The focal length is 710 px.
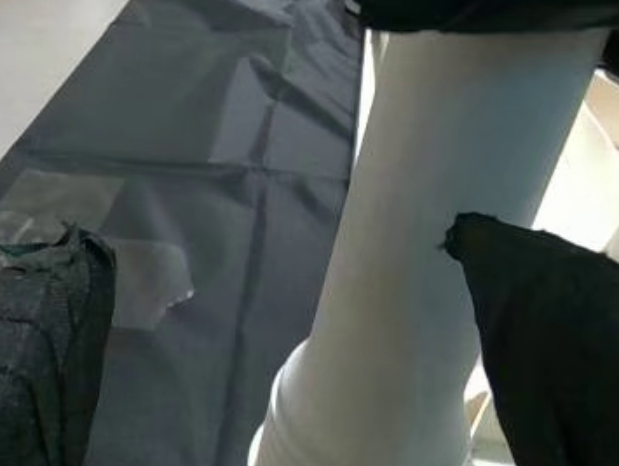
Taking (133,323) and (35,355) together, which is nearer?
(35,355)

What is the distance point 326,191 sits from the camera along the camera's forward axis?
350 mm

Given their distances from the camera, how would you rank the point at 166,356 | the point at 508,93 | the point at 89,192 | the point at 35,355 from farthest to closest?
1. the point at 89,192
2. the point at 166,356
3. the point at 508,93
4. the point at 35,355

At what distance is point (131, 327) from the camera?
267mm

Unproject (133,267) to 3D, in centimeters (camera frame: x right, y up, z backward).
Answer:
(-7.3, -1.5, -29.4)

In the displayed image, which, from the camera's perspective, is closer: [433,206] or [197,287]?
[433,206]

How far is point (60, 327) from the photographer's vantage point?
7.6 centimetres

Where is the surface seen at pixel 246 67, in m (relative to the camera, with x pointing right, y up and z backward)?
(-0.040, 0.108, -0.457)

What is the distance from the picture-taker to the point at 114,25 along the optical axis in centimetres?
50.7

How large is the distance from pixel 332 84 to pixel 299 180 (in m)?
0.110

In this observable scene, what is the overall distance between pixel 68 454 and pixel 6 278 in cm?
2.1

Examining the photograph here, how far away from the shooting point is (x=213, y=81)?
439 millimetres

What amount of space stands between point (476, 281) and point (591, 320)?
0.089 feet

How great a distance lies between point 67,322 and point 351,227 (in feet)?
0.260

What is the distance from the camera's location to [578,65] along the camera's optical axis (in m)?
0.116

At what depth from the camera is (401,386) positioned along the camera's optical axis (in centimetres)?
15.7

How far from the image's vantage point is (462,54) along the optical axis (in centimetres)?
11.5

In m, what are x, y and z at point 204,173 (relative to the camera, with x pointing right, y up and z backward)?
(-0.052, 0.030, -0.355)

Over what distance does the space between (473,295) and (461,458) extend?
8.8 centimetres

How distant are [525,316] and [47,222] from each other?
0.270 meters

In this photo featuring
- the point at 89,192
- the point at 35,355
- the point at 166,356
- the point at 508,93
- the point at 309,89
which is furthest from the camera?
the point at 309,89

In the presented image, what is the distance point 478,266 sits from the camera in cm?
10.3
